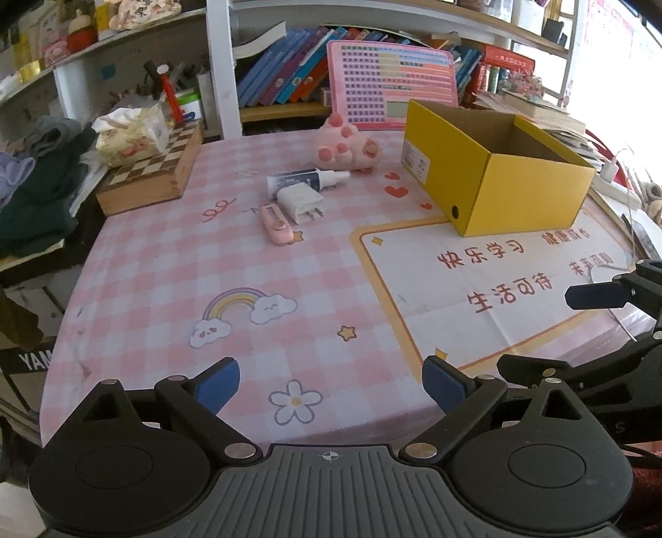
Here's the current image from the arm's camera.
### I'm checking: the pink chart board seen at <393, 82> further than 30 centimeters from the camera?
Yes

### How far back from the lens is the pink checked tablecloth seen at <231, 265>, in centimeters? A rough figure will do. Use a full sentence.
The camera sees the pink checked tablecloth seen at <231, 265> at a depth of 32 centimeters.

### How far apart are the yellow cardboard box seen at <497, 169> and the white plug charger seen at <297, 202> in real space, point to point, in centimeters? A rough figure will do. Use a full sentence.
A string stretched from the yellow cardboard box seen at <497, 169> to the white plug charger seen at <297, 202> would measure 24 centimeters.

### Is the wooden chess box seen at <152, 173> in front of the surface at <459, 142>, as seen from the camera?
No

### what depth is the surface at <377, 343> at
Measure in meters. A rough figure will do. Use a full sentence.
In this image, the depth of the surface at <377, 343> is roughly 0.26 meters.

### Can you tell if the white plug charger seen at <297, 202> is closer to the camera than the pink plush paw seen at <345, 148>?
Yes

